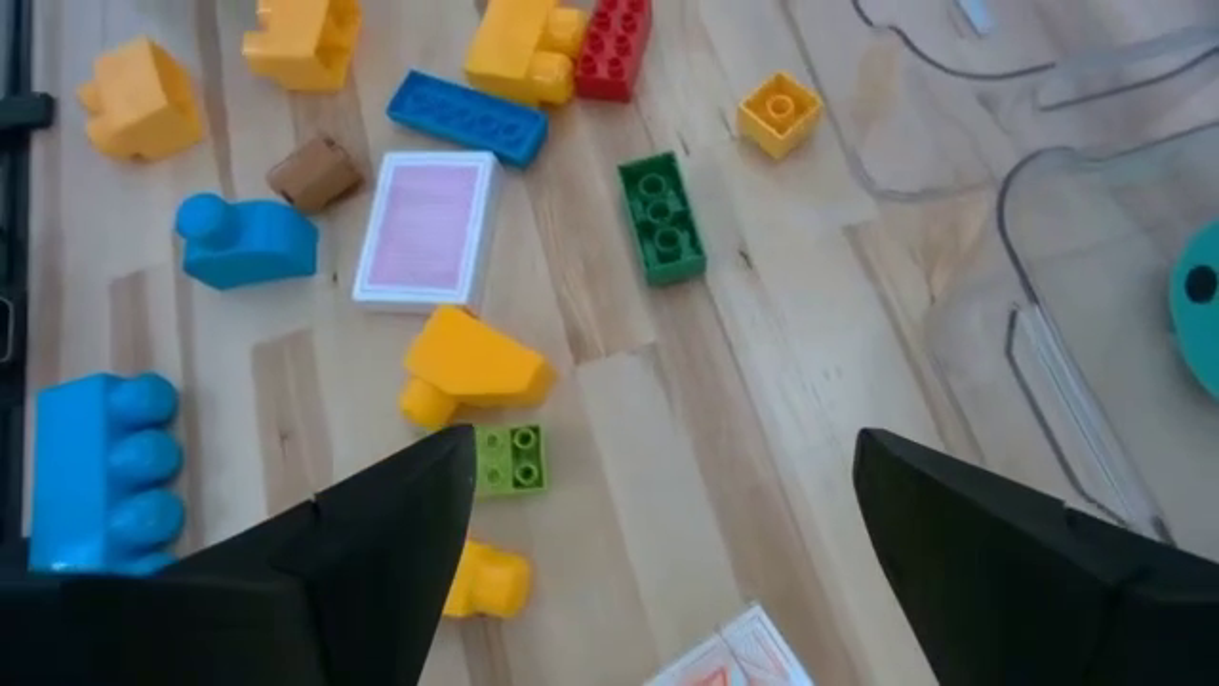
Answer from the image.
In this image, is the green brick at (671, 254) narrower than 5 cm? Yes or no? yes
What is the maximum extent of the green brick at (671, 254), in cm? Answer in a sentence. It comes to about 6.9 cm.
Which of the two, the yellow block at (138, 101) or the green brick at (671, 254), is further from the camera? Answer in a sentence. The yellow block lies farther out.
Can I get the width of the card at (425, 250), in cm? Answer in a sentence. I'd put it at 6.9 cm.
